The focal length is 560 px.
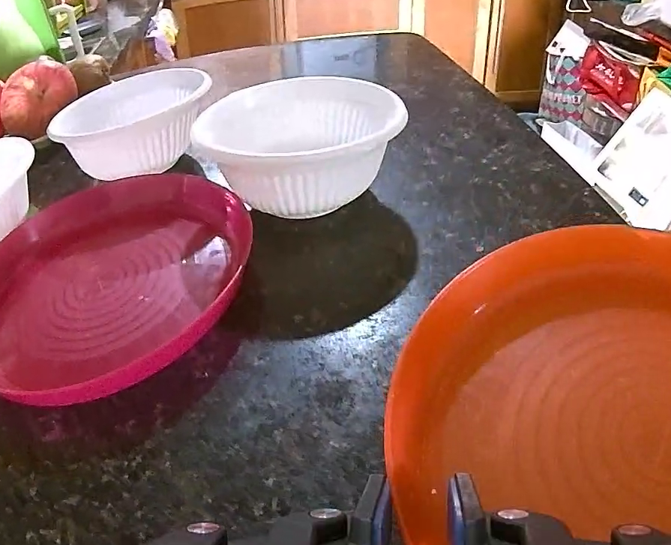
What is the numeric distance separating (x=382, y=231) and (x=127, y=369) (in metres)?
0.168

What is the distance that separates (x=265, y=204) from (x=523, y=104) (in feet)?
9.737

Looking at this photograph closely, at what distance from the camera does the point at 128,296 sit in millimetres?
299

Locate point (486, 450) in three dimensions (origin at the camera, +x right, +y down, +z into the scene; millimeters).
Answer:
(48, 57, 168)

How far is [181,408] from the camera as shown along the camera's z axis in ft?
0.780

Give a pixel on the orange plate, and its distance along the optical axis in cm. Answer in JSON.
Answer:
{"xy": [631, 395], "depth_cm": 17.6}

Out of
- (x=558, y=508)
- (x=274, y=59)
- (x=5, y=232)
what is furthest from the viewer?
(x=274, y=59)

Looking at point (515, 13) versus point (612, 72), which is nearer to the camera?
point (612, 72)

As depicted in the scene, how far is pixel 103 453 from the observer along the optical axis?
0.726 feet

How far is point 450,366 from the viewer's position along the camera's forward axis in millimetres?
185

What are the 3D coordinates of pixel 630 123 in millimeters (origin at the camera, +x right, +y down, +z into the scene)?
(858, -480, 1473)

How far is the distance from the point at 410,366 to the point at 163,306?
0.538ft

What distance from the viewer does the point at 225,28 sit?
7.966 ft

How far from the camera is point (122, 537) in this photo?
7.46 inches

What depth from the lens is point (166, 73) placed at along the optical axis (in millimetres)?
440

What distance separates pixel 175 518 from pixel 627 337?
7.40 inches

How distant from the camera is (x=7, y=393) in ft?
0.759

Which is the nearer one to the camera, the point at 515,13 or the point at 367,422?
the point at 367,422

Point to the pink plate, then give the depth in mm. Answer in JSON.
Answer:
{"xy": [99, 290], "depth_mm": 307}
